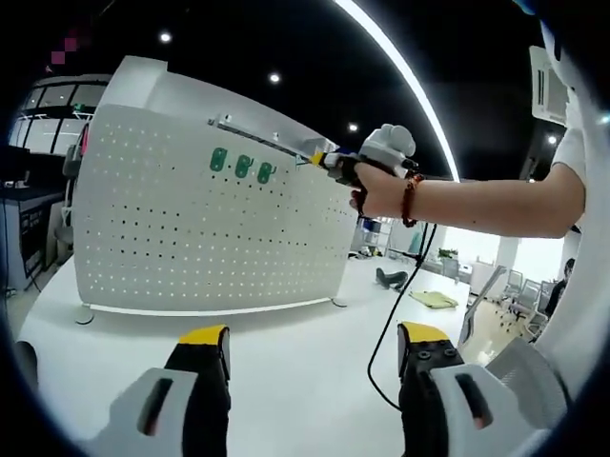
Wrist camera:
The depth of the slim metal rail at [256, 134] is 217.7 cm.
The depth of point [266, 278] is 45.3 cm.
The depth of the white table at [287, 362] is 29.9 cm.
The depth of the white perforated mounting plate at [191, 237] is 32.2 cm.
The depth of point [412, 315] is 61.1 cm.
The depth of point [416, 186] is 22.0 cm.
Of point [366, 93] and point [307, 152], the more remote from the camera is point [307, 152].
